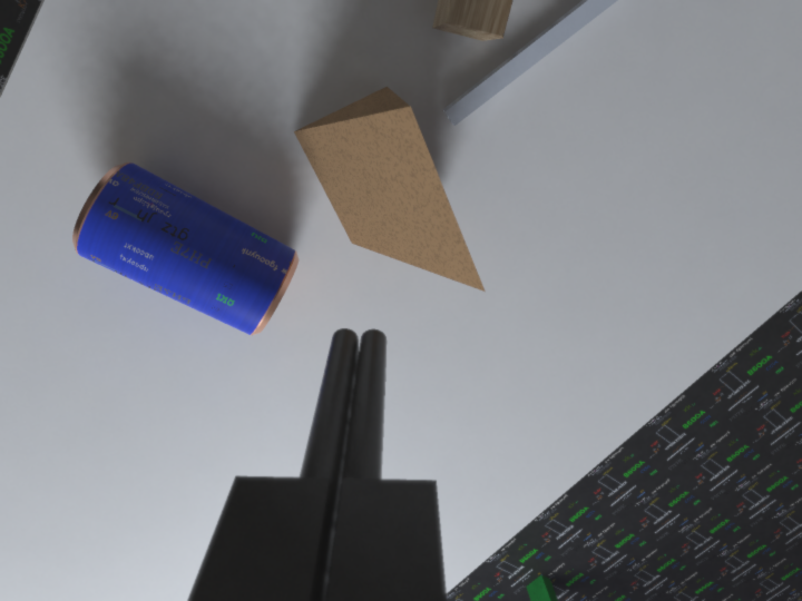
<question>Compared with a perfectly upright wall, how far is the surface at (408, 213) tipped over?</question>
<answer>24 deg.</answer>
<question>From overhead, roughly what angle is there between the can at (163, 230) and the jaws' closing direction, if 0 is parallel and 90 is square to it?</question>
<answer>31 deg.</answer>
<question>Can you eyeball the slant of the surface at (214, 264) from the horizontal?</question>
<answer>25 deg.</answer>
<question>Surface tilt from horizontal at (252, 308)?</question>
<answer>1 deg.</answer>
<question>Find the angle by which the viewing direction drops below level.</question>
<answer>64 deg.</answer>
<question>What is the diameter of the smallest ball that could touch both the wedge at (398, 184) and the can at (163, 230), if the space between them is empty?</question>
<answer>3.9 cm.</answer>
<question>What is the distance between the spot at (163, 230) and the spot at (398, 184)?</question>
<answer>14.8 cm.</answer>
